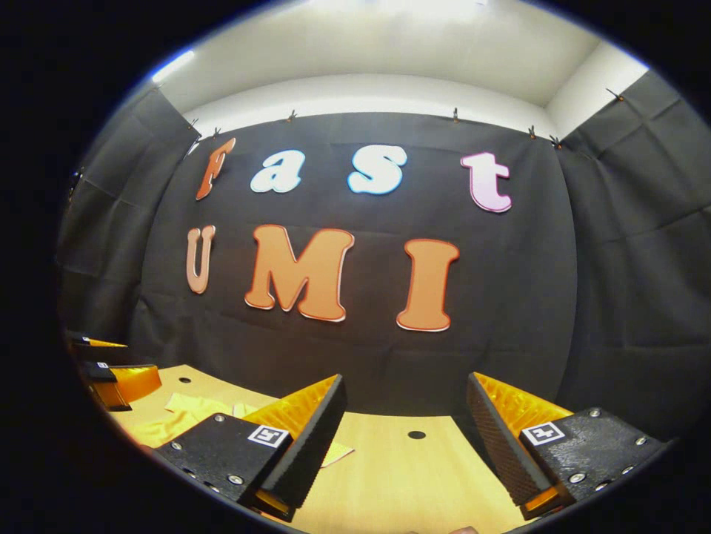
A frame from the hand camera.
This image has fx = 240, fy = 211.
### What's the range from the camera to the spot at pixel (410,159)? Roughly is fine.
28 in.

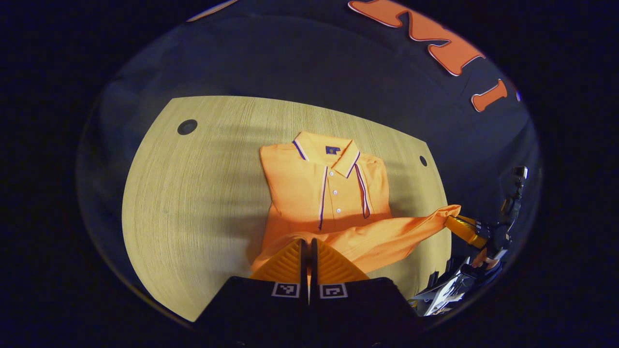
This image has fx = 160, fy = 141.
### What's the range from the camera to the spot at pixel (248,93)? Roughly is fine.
15 in.

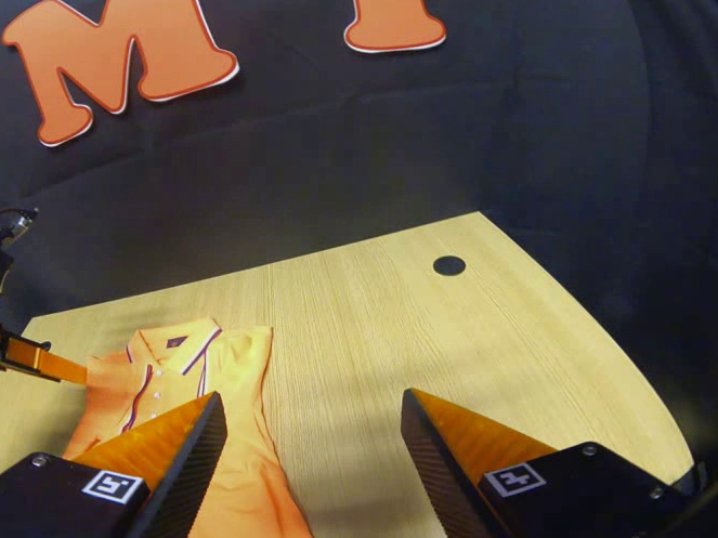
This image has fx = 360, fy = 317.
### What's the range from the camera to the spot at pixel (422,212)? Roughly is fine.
25 in.

